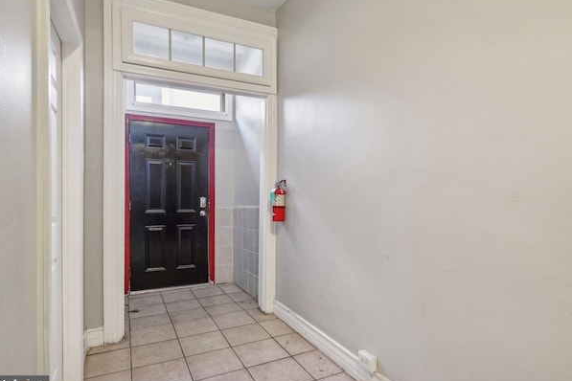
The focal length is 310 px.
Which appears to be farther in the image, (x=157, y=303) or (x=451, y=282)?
(x=157, y=303)

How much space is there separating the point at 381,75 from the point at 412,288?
1.12 m

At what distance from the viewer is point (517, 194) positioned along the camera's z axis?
109 cm

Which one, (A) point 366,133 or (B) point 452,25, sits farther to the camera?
(A) point 366,133

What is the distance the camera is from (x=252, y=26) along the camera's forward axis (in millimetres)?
2743

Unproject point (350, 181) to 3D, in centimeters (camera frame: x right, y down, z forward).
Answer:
(40, -6, 191)

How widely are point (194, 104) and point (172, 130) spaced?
17.1 inches

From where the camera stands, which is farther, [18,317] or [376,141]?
[376,141]

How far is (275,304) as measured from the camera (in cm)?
282

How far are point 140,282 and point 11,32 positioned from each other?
325cm

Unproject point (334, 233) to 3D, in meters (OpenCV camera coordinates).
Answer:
(0.32, 0.28, 2.04)

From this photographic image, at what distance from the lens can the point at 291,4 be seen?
261 centimetres

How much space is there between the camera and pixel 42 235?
94cm

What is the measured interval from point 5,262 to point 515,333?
5.10 feet

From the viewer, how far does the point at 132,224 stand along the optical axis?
349 cm

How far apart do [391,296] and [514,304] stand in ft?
1.91

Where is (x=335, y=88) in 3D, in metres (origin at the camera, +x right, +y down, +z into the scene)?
(0.33, -0.68, 2.05)

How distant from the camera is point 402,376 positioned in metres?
1.52

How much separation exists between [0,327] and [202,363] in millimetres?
1570

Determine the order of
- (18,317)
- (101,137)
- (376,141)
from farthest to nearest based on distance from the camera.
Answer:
(101,137)
(376,141)
(18,317)

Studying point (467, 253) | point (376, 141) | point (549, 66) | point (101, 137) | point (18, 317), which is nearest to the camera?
point (18, 317)

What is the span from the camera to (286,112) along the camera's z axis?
2.67 metres

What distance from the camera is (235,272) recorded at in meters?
3.85
